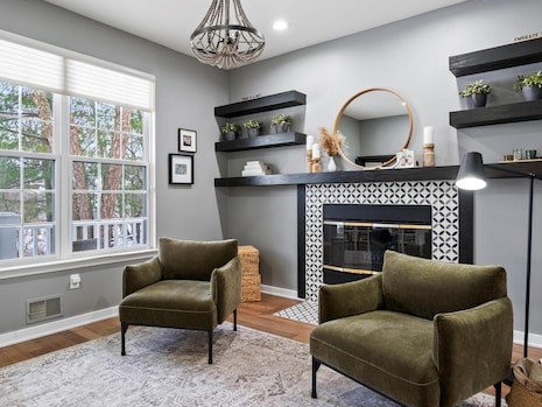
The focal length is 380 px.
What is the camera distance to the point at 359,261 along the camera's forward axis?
392 centimetres

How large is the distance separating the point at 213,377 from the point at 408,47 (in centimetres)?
321

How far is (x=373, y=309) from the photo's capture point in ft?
7.95

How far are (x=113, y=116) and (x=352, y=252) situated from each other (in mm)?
2748

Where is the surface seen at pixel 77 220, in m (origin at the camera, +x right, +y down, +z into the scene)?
(-1.75, 0.16, 3.38)

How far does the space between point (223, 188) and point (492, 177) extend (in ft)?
9.63

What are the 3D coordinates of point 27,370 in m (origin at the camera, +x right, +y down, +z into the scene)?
(-1.61, 1.10, 2.47)

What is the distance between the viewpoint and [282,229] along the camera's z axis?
174 inches

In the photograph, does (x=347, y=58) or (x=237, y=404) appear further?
(x=347, y=58)

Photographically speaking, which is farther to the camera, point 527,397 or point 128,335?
point 128,335

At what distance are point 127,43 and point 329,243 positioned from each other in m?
2.89

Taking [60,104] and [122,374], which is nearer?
[122,374]

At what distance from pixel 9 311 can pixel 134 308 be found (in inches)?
42.7

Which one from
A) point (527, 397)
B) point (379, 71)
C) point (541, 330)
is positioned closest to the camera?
point (527, 397)

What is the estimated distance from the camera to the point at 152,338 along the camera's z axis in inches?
120

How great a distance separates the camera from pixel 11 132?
9.75 ft

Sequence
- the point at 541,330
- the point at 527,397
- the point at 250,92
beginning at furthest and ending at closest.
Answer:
1. the point at 250,92
2. the point at 541,330
3. the point at 527,397

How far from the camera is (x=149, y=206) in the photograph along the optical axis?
400 centimetres

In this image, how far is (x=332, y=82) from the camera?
4.04 metres

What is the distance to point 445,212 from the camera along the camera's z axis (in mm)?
3390

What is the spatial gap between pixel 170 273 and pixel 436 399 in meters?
2.25

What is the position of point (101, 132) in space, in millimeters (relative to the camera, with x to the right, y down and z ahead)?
(-1621, -681, 3590)

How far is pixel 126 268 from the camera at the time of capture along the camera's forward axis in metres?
2.93
